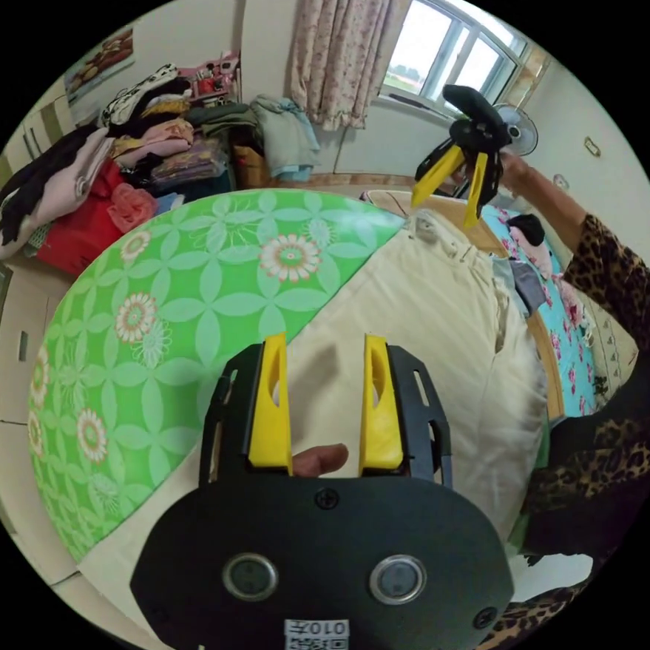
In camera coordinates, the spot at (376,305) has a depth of twenty-six centimetres.
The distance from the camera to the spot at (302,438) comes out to nineteen centimetres.
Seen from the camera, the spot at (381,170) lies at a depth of one hundred seventy-six centimetres.
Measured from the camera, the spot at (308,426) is nineteen centimetres away.
